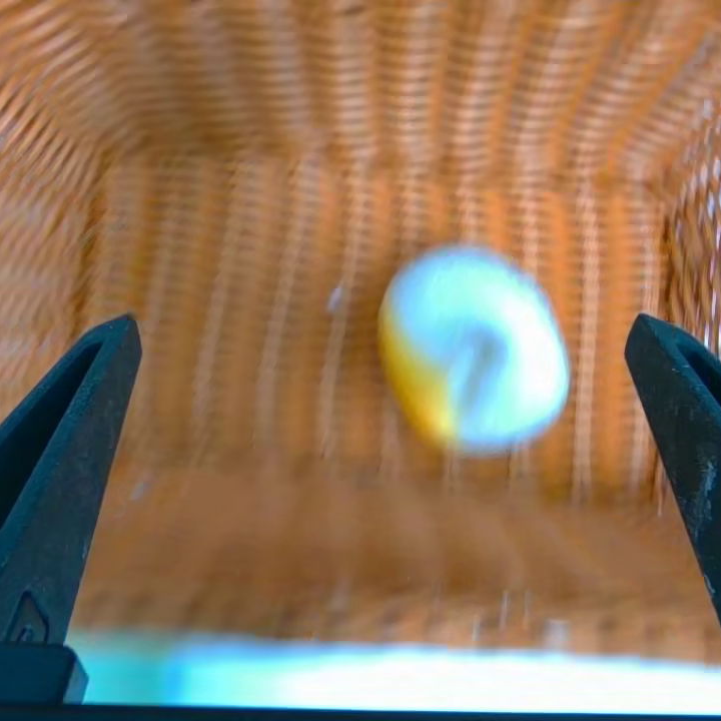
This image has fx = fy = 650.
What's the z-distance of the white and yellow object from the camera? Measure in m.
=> Seen from the camera, the white and yellow object lies at a depth of 0.227m.
